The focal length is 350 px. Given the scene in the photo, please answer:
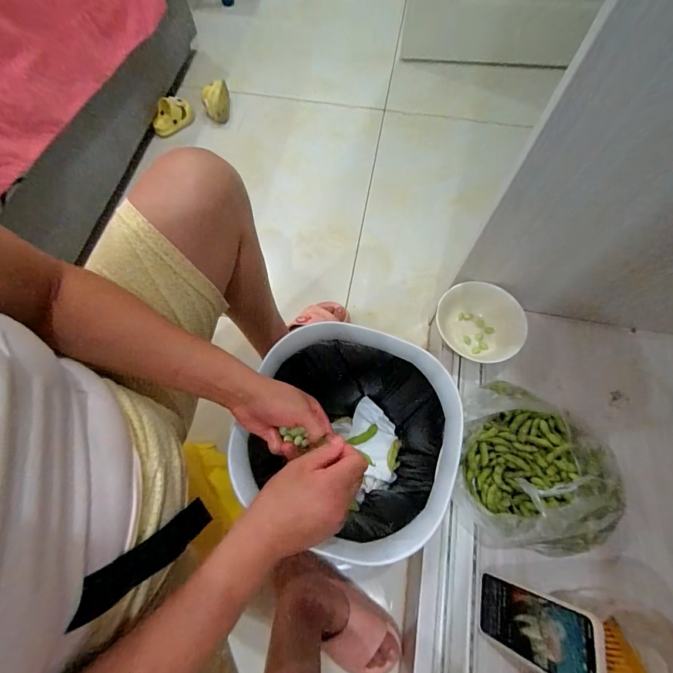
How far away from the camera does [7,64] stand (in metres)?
0.615

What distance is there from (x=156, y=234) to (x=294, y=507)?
12.24 inches

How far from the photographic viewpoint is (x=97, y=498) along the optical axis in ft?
0.911

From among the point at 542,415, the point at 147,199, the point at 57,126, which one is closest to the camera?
the point at 147,199

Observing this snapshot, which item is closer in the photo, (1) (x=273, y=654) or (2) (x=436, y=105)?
(1) (x=273, y=654)

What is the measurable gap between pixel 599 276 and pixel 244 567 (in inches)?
25.32

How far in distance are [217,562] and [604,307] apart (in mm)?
713

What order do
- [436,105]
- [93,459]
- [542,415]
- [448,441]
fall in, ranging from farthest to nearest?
1. [436,105]
2. [542,415]
3. [448,441]
4. [93,459]

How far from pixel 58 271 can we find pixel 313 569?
1.847ft

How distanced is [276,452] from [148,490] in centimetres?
12.8

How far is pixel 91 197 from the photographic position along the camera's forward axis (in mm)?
907

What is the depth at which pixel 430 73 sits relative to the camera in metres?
1.150

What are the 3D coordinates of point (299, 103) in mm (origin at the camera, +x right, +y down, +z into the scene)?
(-122, -772, 1148)

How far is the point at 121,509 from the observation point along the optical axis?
29.0 centimetres

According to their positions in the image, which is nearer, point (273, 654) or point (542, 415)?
point (273, 654)

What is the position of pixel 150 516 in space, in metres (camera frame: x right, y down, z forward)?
(-0.170, 0.164, 0.316)

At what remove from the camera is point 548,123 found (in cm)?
36.3

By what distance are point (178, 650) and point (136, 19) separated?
1249mm

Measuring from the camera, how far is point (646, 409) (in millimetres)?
601

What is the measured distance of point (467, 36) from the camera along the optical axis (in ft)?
3.548

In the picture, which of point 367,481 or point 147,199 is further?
point 367,481

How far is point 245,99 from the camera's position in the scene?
1146 millimetres

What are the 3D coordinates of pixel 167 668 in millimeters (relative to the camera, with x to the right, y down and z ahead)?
(-121, 238, 248)
